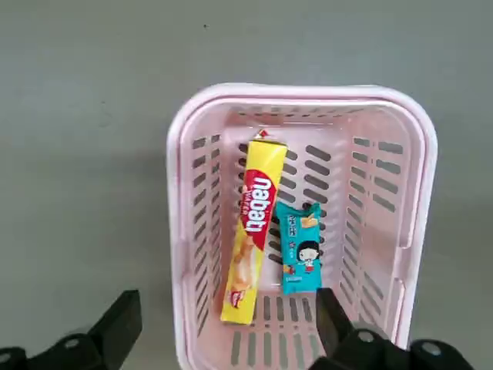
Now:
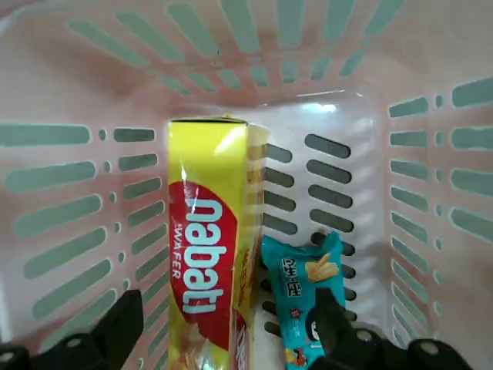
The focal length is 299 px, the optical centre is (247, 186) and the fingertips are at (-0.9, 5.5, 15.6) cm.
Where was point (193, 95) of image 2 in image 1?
[246, 116]
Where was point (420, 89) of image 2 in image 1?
[367, 135]
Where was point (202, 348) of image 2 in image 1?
[252, 249]
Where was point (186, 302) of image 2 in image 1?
[248, 226]
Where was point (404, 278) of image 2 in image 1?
[351, 229]
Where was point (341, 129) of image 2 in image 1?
[327, 145]
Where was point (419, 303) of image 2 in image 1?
[358, 243]
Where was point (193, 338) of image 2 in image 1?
[249, 243]
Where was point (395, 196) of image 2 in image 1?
[351, 185]
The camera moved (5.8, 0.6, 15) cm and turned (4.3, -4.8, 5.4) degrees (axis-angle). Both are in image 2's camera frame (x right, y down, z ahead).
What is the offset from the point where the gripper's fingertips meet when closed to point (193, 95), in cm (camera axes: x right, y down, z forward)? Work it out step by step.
Match in image 1: (246, 116)
Lens distortion: small
Without the rotation = (246, 116) rotated by (-4.3, 4.8, -5.4) degrees = (265, 138)
Shift in x = 265 - 193 = 72 px
Pixels from centre = 265 - 247 = 18 px
Depth = (focal length × move right - pixels from centre × move ahead) / shift = (299 × 5.8 - 18 × 15) / 72 = (1734.2 - 270) / 72 = 1464.2 / 72 = 20.3 cm
Right of the camera = (x - centre x) × depth / focal length = (193 - 247) × 20.3 / 299 = -3.7 cm
Down from the camera = (y - centre y) × depth / focal length = (95 - 186) × 20.3 / 299 = -6.2 cm
Offset = (right, down, depth) - fingertips = (-3.7, -6.2, 20.3) - (-0.9, 5.5, 15.6) = (-2.8, -11.7, 4.7) cm
Between the fingers? no
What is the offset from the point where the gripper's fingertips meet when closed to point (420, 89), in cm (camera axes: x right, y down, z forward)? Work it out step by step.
Match in image 1: (367, 135)
Lens distortion: small
Without the rotation = (367, 135) rotated by (-4.3, 4.8, -5.4) degrees = (391, 144)
Shift in y = 144 - 89 = 55 px
Pixels from centre = 144 - 186 = -42 px
Depth = (focal length × move down - pixels from centre × move ahead) / shift = (299 × 0.6 - (-42) × 15) / 55 = (179.4 - (-630)) / 55 = 809.4 / 55 = 14.7 cm
Right of the camera = (x - centre x) × depth / focal length = (420 - 247) × 14.7 / 299 = 8.5 cm
Down from the camera = (y - centre y) × depth / focal length = (89 - 186) × 14.7 / 299 = -4.8 cm
Offset = (right, down, depth) - fingertips = (8.5, -4.8, 14.7) - (-0.9, 5.5, 15.6) = (9.4, -10.3, -0.9) cm
Between the fingers? no
